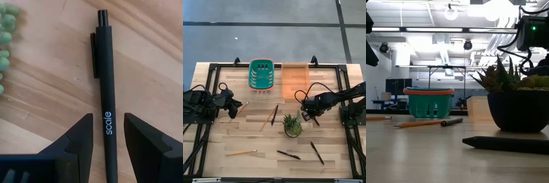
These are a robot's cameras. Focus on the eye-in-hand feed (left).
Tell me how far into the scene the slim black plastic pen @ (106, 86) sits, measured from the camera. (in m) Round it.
The camera is 0.11 meters from the slim black plastic pen @ (106, 86).

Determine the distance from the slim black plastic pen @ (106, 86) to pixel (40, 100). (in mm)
Straight line: 52 millimeters.

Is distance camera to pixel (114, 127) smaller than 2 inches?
no

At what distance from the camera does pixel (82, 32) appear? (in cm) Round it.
About 11 centimeters.

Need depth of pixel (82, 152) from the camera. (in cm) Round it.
The depth is 6 centimeters.

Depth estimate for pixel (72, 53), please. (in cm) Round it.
It's 11 centimeters away.

